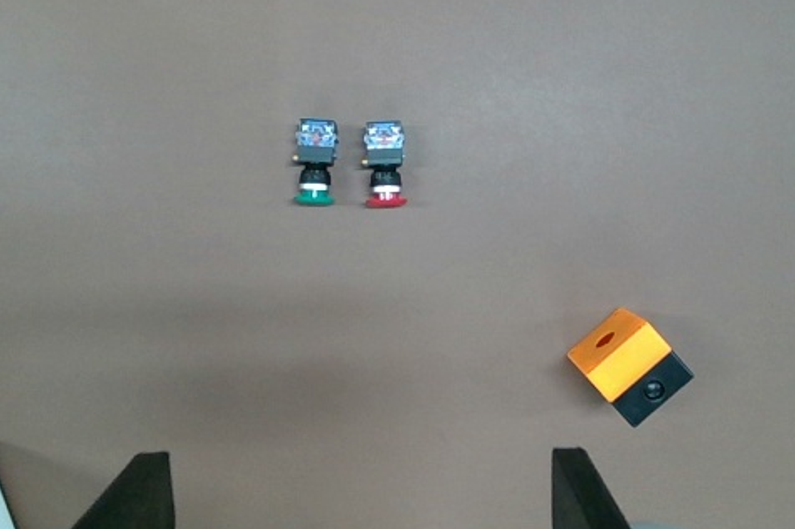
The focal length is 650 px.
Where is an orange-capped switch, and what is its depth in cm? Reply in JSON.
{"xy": [632, 366], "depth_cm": 56.1}
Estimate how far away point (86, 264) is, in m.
0.631
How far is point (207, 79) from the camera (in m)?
0.618
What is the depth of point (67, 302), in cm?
63.3
